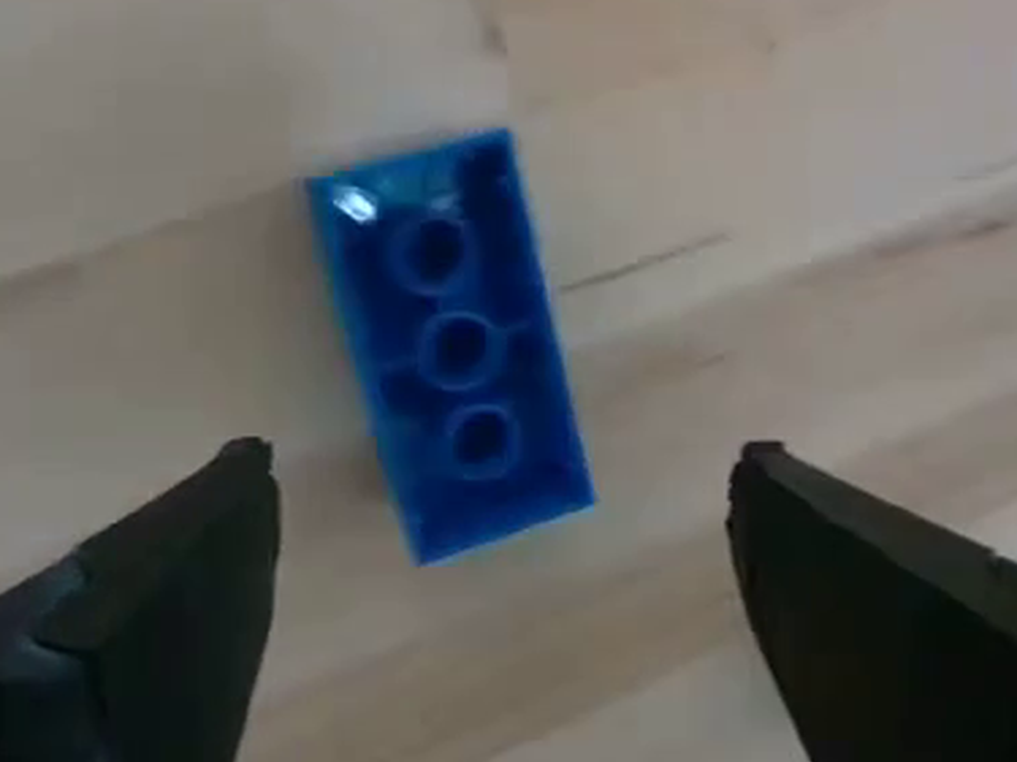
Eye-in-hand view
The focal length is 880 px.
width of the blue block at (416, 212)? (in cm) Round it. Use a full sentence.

The width across the blue block at (416, 212) works out to 3 cm.

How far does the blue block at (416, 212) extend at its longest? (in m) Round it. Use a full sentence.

Measured along its longest side, the blue block at (416, 212) is about 0.07 m.

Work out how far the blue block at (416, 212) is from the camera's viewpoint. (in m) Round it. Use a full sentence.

From the lens, the blue block at (416, 212) is about 0.14 m away.

